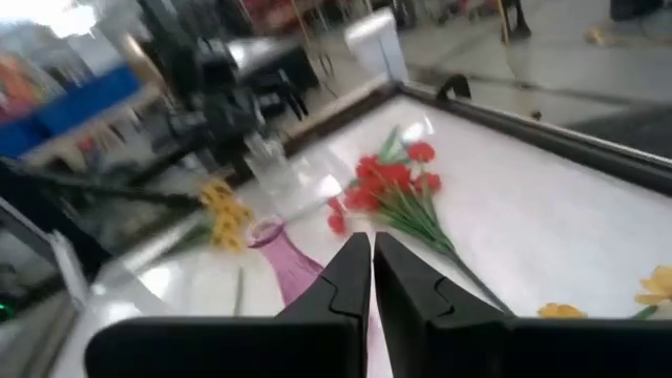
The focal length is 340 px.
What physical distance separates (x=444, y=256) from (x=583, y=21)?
3155mm

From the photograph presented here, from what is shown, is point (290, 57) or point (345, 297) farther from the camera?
point (290, 57)

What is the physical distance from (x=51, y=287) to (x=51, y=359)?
239 millimetres

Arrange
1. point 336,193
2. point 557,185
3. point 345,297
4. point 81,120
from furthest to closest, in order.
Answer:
1. point 81,120
2. point 336,193
3. point 557,185
4. point 345,297

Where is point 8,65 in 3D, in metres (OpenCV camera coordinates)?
(-2.987, -1.139, 3.033)

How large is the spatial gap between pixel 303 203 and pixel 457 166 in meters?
0.242

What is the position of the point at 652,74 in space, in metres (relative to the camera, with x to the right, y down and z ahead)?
(1.649, -0.624, 1.777)

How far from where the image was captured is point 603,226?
0.295 meters

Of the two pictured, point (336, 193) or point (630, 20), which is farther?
point (630, 20)

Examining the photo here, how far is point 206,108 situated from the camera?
1.665 feet

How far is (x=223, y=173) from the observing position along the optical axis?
2.570 feet

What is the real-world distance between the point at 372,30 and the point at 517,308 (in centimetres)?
291.1

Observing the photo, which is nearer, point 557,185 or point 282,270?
point 282,270

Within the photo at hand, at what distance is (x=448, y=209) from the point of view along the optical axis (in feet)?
1.305

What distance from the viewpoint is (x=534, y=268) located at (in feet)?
0.957

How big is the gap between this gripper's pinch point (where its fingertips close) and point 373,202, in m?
0.365

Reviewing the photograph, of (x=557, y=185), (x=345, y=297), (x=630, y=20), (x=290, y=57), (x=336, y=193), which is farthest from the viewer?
(x=630, y=20)

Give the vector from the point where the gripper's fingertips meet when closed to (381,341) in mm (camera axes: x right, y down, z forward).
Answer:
(26, 115, 194)

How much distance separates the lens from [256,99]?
1.779ft

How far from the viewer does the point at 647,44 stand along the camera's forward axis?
78.95 inches

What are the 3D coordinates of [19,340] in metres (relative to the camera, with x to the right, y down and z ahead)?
(-0.563, 0.260, 0.590)

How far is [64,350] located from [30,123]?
1.955 meters

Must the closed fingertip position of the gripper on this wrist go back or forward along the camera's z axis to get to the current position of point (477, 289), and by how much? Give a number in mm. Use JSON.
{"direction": "forward", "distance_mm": 192}

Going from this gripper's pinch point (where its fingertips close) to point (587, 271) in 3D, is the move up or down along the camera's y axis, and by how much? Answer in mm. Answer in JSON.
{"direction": "down", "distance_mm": 45}

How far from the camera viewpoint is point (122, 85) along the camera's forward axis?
78.39 inches

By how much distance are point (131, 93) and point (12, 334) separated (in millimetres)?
1767

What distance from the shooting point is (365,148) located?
0.609m
